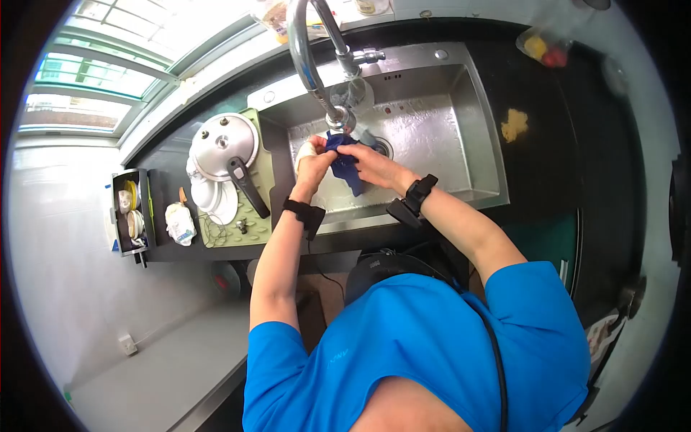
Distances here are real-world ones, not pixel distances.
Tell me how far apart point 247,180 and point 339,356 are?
47.1cm

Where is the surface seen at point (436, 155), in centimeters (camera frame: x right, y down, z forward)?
(27.8, -18.2, 66.0)

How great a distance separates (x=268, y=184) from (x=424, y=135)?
1.655ft

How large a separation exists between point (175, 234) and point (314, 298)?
1056 mm

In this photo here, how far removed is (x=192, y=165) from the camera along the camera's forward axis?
51.5cm

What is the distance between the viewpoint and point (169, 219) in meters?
0.63

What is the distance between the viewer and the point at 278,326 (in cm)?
27.4

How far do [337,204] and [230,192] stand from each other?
1.147ft

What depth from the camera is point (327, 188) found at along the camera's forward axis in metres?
0.74

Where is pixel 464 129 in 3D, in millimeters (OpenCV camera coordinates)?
(363, -266, 606)

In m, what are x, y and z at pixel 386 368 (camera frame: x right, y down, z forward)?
(0.036, 0.156, 0.179)

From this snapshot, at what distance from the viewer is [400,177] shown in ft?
1.29

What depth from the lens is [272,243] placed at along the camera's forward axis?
363 mm

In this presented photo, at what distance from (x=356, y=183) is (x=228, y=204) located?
0.40 metres

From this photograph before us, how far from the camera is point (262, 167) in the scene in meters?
0.57

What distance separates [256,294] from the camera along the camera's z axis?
0.32 meters

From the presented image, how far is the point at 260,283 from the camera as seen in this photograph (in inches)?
12.93
